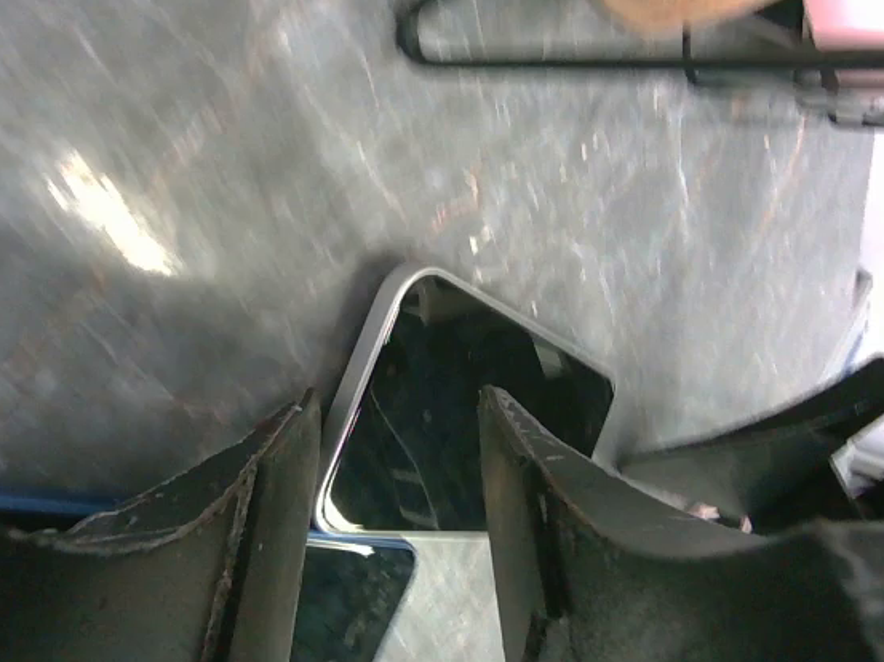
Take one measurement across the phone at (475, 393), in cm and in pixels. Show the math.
True size ≈ 7.0 cm
Endpoints: (420, 531), (510, 310)
Size in the image = √((510 − 420)² + (531 − 310)²) = 239 px
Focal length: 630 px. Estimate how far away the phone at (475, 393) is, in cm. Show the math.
Distance = focal length × true size / size in the image = 630 × 7.0 / 239 = 18.5 cm
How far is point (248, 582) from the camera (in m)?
0.082
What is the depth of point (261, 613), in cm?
8.9
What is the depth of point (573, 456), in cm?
9.8
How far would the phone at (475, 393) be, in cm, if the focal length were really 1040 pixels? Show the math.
Distance = focal length × true size / size in the image = 1040 × 7.0 / 239 = 30.5 cm
